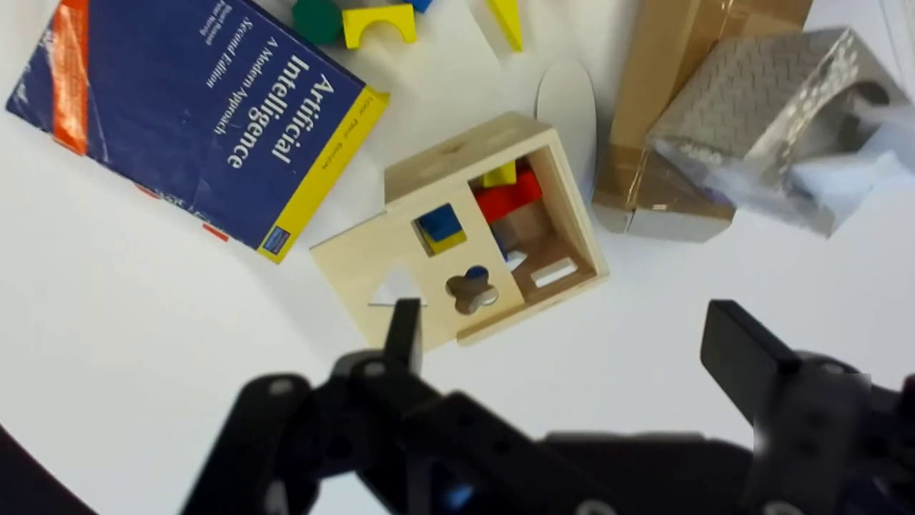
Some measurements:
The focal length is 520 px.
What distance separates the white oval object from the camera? I'd say 519 millimetres.
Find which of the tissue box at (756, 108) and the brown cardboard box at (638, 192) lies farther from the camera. the brown cardboard box
